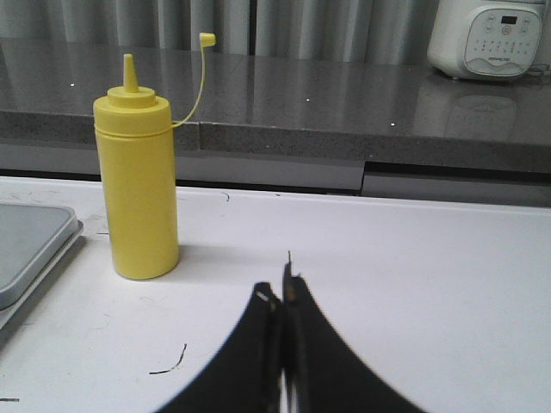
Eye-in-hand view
What's the depth to point (460, 256)? (in centimeters) Round it. Leave out the unit. 47
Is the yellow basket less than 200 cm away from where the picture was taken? no yellow basket in this image
Compute the depth of point (369, 338) in camera coordinates. (in centimeters) Round it. Leave out the unit. 35
Locate the white appliance and estimate the distance from the camera (centimeters). (491, 39), 86 cm
